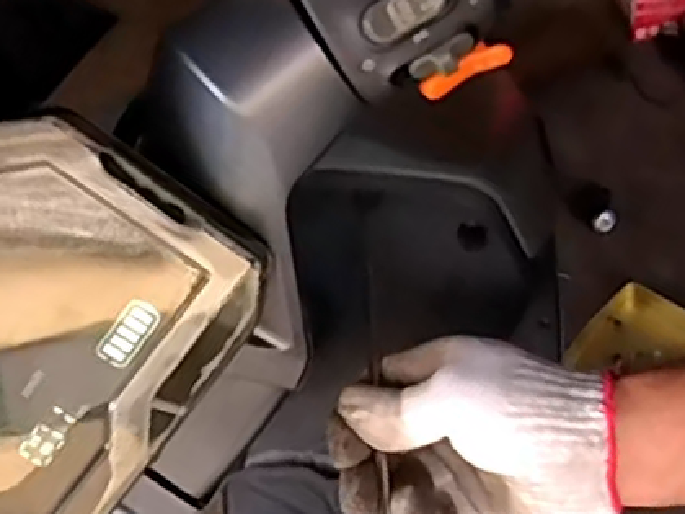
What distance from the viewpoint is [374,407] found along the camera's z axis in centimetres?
39.3

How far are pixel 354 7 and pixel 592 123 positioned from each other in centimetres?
159.9

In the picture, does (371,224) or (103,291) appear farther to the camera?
(371,224)

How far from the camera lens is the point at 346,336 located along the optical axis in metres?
0.48

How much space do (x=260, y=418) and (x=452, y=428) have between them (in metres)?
0.09

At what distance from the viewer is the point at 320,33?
31.6 centimetres

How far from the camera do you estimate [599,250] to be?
1654mm

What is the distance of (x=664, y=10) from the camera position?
190.5 cm

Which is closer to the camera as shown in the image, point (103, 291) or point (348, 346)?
point (103, 291)

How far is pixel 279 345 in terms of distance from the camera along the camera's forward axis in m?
0.40

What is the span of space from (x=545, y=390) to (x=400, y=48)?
0.14m

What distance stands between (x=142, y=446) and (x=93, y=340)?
4.5 cm

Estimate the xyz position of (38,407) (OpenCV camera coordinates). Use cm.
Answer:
(-10.9, 5.6, 35.8)

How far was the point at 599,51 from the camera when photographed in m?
1.88

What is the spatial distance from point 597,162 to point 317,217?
141.4cm

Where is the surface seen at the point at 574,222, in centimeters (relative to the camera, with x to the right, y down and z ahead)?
(44.2, -6.7, 169.7)

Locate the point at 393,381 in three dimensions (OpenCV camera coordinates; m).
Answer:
(0.023, 0.056, 0.409)

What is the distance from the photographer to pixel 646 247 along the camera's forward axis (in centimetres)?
166.3

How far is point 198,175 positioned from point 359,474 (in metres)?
0.14

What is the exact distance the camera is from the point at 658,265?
5.368 feet
